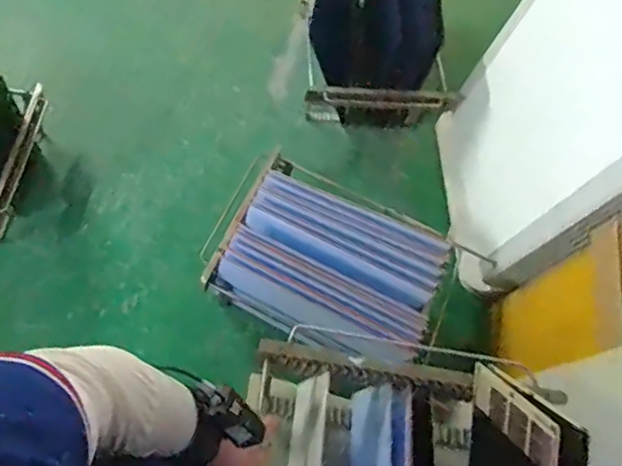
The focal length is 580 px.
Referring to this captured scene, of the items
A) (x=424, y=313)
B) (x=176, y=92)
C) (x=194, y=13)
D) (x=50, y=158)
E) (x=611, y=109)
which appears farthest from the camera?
(x=194, y=13)

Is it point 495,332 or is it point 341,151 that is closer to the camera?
point 495,332

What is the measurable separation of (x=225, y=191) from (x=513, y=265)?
72.8 cm

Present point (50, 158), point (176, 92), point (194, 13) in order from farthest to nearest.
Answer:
point (194, 13) > point (176, 92) > point (50, 158)

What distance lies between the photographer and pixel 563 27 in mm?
1270

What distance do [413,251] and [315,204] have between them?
243mm

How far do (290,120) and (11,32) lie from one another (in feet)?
3.683

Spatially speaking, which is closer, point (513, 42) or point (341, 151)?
point (513, 42)

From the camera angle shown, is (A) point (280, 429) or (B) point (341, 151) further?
(B) point (341, 151)

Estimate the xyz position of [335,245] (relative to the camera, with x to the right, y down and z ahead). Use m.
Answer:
(0.051, 0.025, 1.393)

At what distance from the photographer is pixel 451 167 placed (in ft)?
5.834

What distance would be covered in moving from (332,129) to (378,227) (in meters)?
0.495

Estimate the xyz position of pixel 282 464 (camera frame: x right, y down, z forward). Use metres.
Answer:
(-0.050, 0.352, 0.956)

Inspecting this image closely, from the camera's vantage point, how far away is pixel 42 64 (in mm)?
1942

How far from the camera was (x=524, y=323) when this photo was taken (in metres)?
1.381

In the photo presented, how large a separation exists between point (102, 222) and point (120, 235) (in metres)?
0.069

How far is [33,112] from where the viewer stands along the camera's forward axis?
137.9 cm

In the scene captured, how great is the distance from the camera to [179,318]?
149.7 centimetres

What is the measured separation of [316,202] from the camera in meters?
1.388

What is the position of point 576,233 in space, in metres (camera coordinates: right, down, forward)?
(0.516, -0.009, 1.242)

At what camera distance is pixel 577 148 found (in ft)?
4.090

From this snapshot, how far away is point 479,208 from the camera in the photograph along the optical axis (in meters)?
1.640

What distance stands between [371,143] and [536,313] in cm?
66.7
